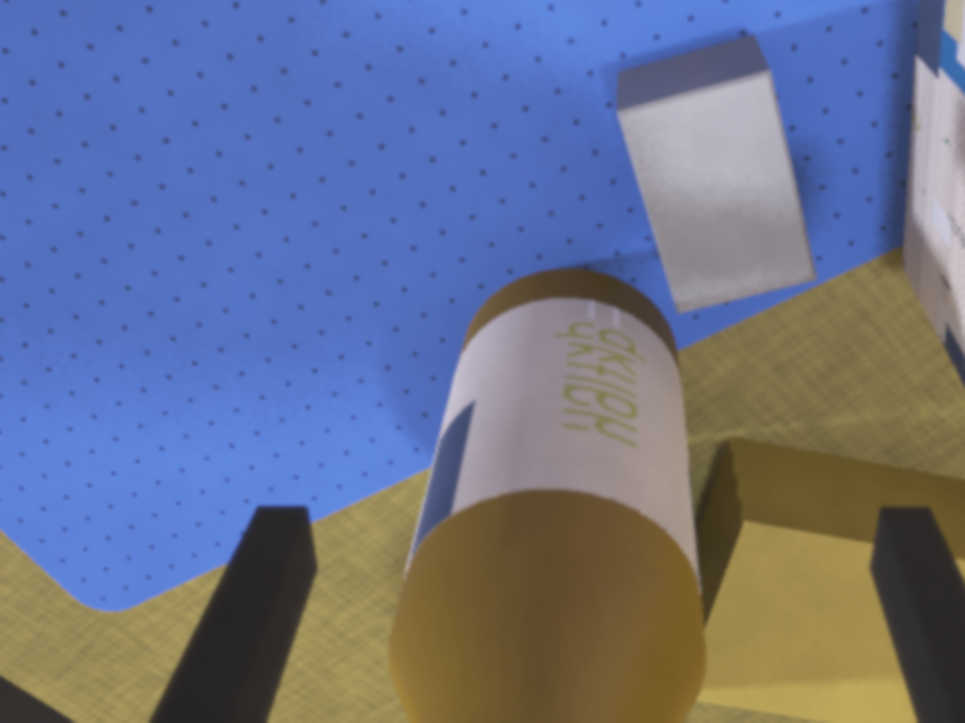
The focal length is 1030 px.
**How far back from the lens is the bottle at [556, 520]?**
approx. 17.2 cm

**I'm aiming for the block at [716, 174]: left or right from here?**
right

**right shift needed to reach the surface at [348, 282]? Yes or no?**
no

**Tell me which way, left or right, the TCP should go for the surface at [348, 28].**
left

